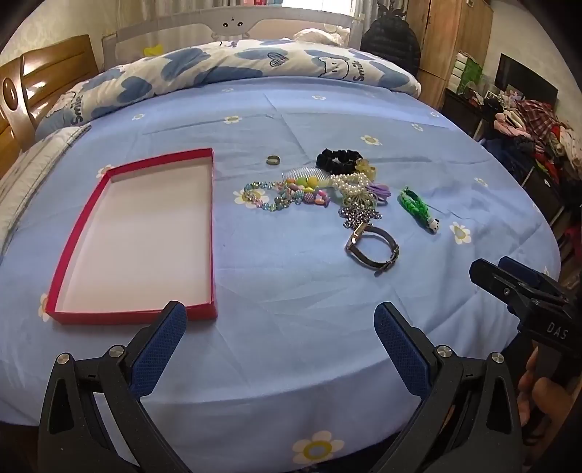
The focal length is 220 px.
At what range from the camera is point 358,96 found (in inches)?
28.50

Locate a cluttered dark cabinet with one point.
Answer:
[524,120]

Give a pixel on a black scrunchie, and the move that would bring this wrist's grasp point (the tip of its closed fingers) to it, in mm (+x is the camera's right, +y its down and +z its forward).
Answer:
(338,160), offset (106, -179, 254)

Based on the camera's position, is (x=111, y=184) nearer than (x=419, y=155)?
Yes

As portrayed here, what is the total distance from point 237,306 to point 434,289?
0.22 m

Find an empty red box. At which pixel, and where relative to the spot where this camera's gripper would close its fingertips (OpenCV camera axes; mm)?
(91, 204), offset (-303, -91, 130)

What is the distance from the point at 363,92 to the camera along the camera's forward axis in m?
0.79

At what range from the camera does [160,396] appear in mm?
135

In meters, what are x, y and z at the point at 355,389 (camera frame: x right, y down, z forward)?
(0.062, 0.124, 0.149)

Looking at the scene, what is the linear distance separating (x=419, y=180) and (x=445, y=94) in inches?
82.75

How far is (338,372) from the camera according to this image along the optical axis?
15.9 cm

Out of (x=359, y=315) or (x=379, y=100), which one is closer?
(x=359, y=315)

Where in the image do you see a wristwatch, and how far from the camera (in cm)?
(375, 246), 25.7 cm

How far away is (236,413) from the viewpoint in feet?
0.44

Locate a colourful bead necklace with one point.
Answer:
(284, 197)

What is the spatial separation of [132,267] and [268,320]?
16.8cm

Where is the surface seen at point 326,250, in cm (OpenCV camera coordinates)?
(5.2, 1.2, 25.0)

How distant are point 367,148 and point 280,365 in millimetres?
441

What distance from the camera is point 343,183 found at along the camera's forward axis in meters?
0.30

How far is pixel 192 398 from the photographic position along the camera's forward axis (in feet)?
0.46

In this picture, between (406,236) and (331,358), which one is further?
(406,236)

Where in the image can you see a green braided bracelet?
[417, 207]

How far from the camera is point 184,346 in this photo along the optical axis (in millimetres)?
170
